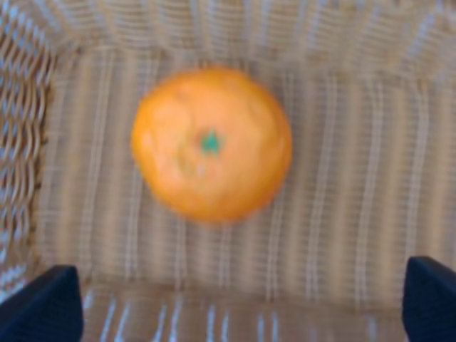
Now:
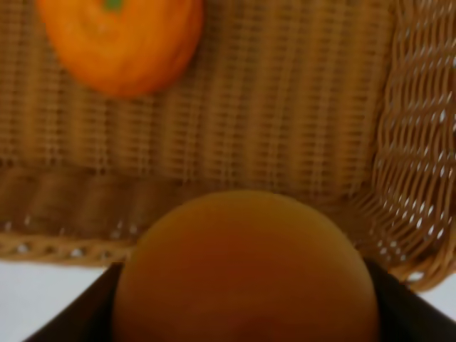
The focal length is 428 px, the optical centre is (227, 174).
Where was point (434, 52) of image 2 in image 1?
out of view
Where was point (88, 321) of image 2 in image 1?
on the gripper
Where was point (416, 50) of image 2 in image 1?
out of view
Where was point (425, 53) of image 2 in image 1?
out of view
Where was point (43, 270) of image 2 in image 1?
out of view
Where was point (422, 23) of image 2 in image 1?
out of view
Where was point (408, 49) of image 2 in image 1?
out of view
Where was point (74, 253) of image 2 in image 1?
out of view
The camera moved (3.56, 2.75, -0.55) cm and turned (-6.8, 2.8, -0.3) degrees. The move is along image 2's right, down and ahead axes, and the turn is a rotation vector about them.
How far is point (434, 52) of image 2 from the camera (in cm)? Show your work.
Match in image 1: out of view, so can't triangulate
Estimated depth: about 23.2 cm
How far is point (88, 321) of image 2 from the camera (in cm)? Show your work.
Match in image 1: it moves with the camera, so can't triangulate
Estimated depth: about 9.7 cm
